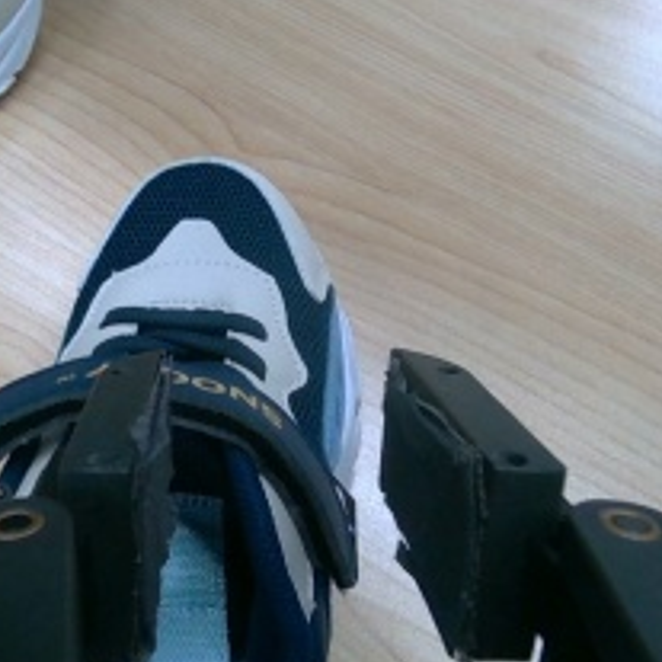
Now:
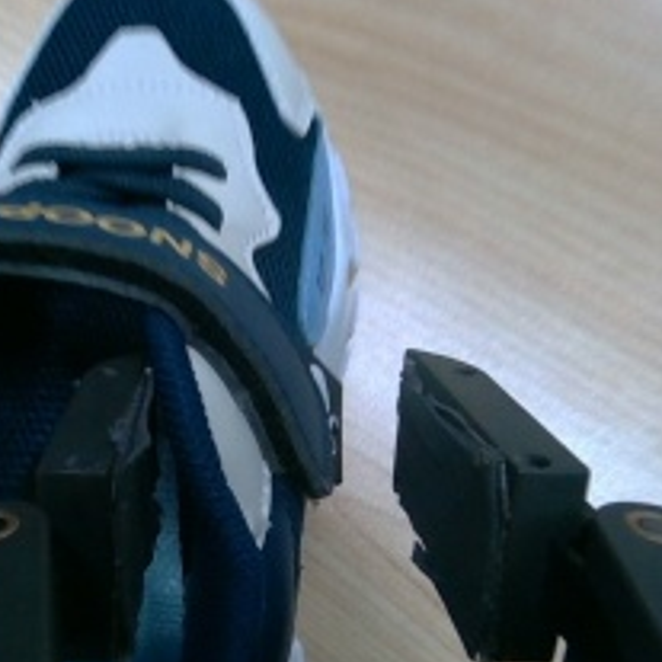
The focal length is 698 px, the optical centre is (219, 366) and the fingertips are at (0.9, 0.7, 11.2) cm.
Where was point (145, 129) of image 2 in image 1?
[203, 298]
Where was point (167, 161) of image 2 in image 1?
[223, 325]
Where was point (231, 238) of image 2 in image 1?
[273, 386]
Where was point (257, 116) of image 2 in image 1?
[287, 289]
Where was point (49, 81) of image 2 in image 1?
[125, 257]
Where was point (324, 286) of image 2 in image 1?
[339, 422]
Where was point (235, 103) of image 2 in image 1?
[270, 279]
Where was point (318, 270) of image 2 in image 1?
[335, 410]
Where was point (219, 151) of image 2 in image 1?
[260, 317]
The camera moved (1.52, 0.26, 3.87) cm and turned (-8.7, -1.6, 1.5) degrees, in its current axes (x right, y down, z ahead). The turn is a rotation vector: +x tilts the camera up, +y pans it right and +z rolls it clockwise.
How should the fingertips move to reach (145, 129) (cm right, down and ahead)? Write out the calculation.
In image 1: (203, 298)
Lens distortion: small
With the camera's turn undone = (203, 298) rotated by (8.7, 1.6, -1.5) degrees = (219, 189)
Parallax in x = 219 - 145 = 74 px
Pixels from centre = 219 - 219 = 0 px
Depth = (focal length · move right - pixels from centre · move ahead) / parallax = (698 · 1.52 - 0 · 3.87) / 74 = (1060.96 - 0) / 74 = 1060.96 / 74 = 14.3 cm
Right of the camera = (x - centre x) · depth / focal length = (145 - 219) · 14.3 / 698 = -1.5 cm
Down from the camera = (y - centre y) · depth / focal length = (129 - 366) · 14.3 / 698 = -4.9 cm
From the fingertips = (right, down, depth) - fingertips = (-1.5, -4.9, 14.3) - (0.9, 0.7, 11.2) = (-2.4, -5.6, 3.1) cm
Is that point where the fingertips would close? no
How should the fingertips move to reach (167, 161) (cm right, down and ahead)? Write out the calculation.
In image 1: (223, 325)
Lens distortion: small
With the camera's turn undone = (223, 325) rotated by (8.7, 1.6, -1.5) degrees = (240, 216)
Parallax in x = 240 - 167 = 73 px
Pixels from centre = 240 - 219 = 21 px
Depth = (focal length · move right - pixels from centre · move ahead) / parallax = (698 · 1.52 - 21 · 3.87) / 73 = (1060.96 - 81.27) / 73 = 979.69 / 73 = 13.4 cm
Right of the camera = (x - centre x) · depth / focal length = (167 - 219) · 13.4 / 698 = -1.0 cm
Down from the camera = (y - centre y) · depth / focal length = (161 - 366) · 13.4 / 698 = -3.9 cm
From the fingertips = (right, down, depth) - fingertips = (-1.0, -3.9, 13.4) - (0.9, 0.7, 11.2) = (-1.9, -4.6, 2.2) cm
Is that point where the fingertips would close? no
